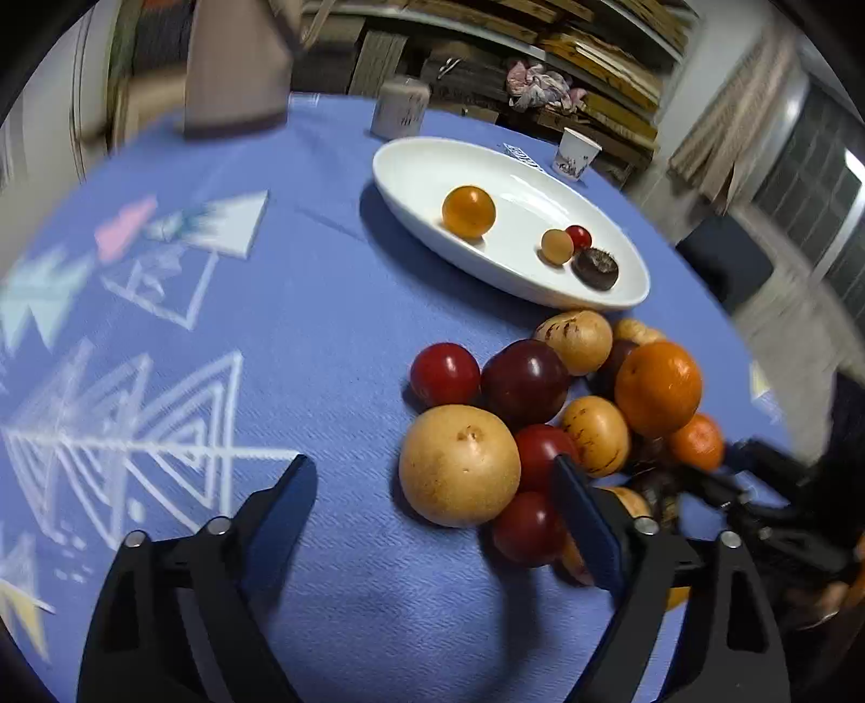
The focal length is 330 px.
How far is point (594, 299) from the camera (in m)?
0.18
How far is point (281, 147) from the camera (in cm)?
28.2
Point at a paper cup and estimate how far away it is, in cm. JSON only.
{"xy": [578, 150], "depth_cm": 42.7}
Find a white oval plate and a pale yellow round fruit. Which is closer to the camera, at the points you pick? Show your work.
White oval plate: pixel (416, 172), depth ≈ 26.7 cm
Pale yellow round fruit: pixel (458, 457), depth ≈ 10.3 cm
Depths: 10.3 < 26.7
Answer: pale yellow round fruit
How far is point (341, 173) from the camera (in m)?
0.26
